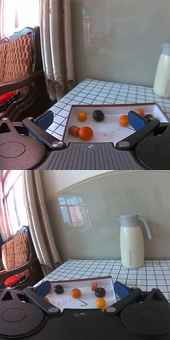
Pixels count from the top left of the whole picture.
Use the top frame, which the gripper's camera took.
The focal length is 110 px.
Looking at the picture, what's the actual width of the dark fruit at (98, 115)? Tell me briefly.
roughly 37 mm

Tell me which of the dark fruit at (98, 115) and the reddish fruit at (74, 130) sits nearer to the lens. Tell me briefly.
the reddish fruit

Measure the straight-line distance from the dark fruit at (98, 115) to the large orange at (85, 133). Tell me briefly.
About 92 mm, straight-line.

